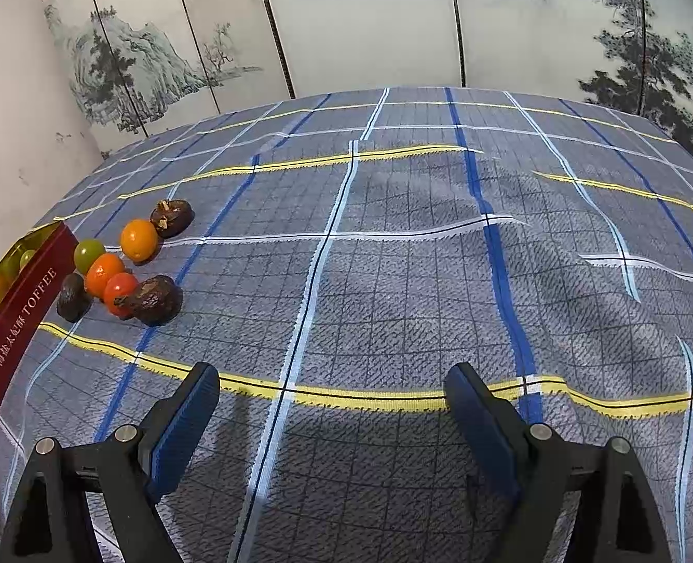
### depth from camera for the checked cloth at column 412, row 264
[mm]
approx. 177 mm

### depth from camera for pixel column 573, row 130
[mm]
approx. 294 mm

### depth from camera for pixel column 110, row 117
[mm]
approx. 1181 mm

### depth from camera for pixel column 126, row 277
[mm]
approx. 182 mm

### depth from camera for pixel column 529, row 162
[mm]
approx. 245 mm

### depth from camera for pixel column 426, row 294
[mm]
approx. 160 mm

